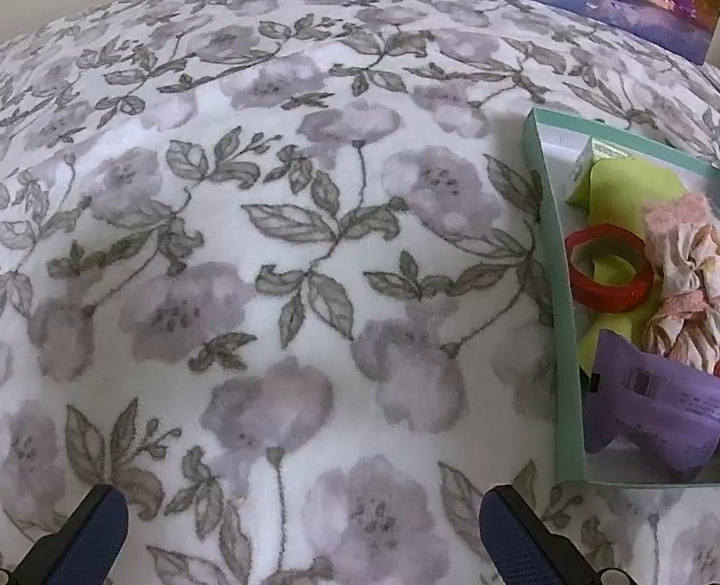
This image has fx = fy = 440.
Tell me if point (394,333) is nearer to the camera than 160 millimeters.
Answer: No
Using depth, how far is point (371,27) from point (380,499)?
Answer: Roughly 385 millimeters.
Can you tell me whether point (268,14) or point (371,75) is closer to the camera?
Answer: It's point (371,75).
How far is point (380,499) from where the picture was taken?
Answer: Its depth is about 183 millimeters.
